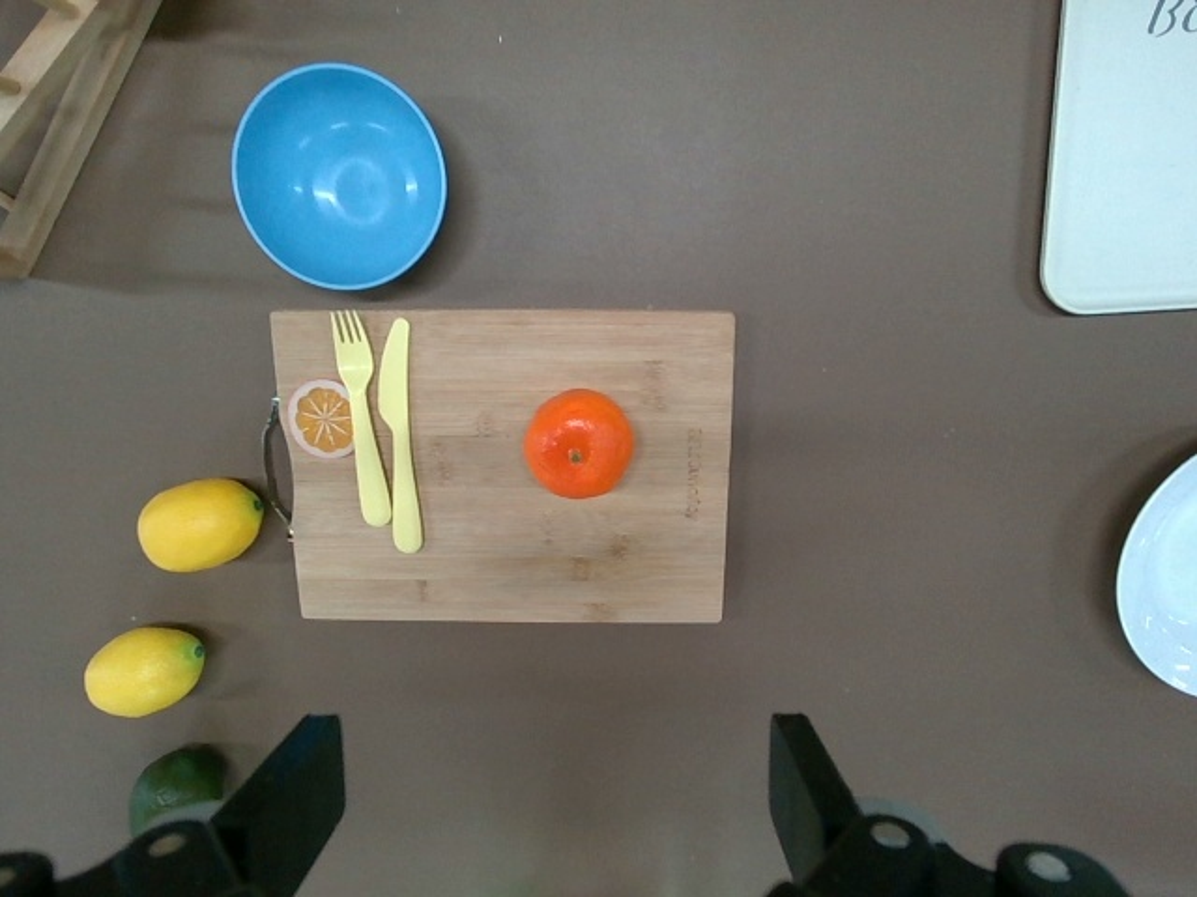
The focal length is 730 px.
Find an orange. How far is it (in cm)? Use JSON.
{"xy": [580, 443], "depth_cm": 47.2}
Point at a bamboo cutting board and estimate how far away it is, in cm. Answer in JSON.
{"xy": [513, 552], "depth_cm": 55.1}
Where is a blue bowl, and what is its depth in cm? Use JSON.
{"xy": [339, 159], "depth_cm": 48.8}
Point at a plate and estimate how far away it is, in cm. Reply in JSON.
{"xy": [1156, 569], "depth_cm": 55.0}
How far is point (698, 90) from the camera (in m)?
0.489
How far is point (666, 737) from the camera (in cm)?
59.9
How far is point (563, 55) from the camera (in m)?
0.485
